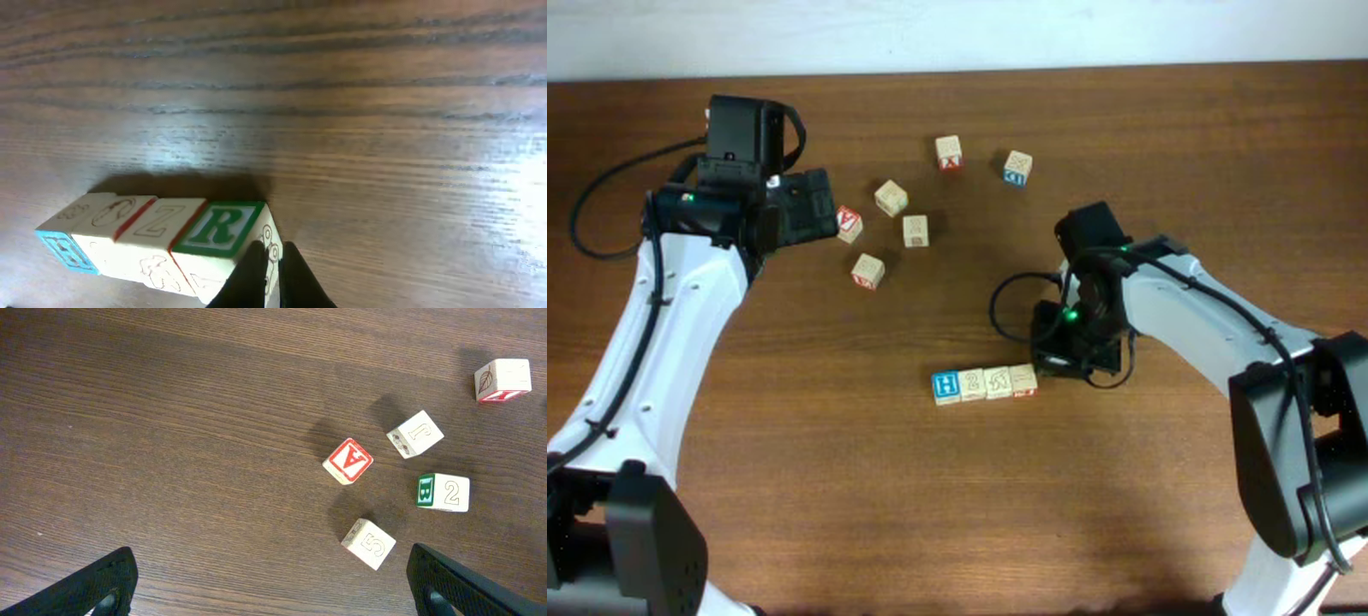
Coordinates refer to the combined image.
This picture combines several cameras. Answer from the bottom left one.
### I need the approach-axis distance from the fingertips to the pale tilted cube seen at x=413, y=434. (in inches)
That'd be 6.4 inches.

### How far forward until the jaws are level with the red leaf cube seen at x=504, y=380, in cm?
Looks like 19.1 centimeters.

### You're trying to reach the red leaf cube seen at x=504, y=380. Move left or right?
Right for the red leaf cube seen at x=504, y=380.

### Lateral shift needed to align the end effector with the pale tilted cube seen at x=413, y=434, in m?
Just about 0.125 meters right.

